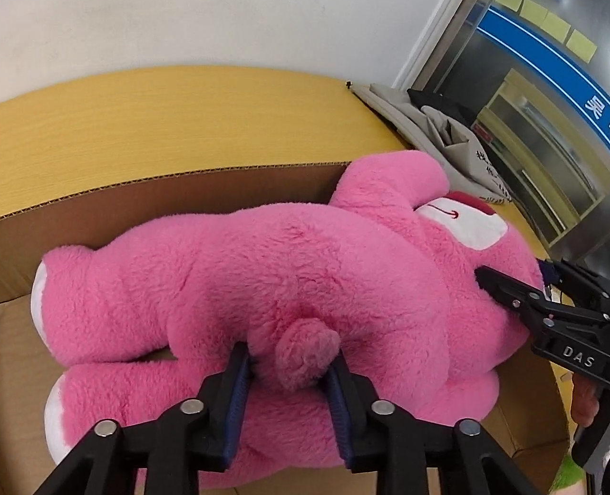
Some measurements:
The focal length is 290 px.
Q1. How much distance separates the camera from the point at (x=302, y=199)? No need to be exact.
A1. 9 inches

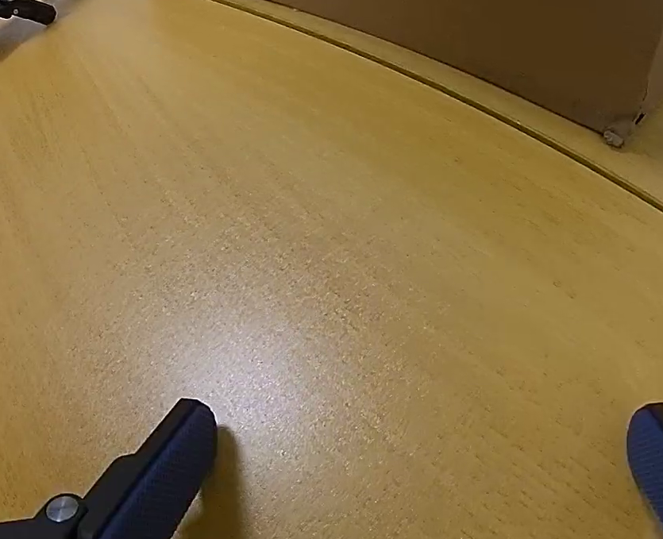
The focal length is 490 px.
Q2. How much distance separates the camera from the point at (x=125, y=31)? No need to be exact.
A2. 10 inches

